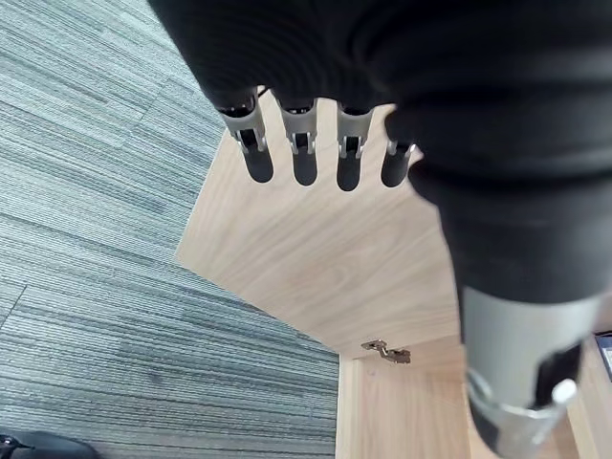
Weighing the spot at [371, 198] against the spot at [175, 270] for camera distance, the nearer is the spot at [371, 198].
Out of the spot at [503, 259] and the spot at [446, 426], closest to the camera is the spot at [503, 259].
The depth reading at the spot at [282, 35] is 61 millimetres.
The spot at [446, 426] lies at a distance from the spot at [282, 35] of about 674 millimetres.
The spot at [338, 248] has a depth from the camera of 307 millimetres.
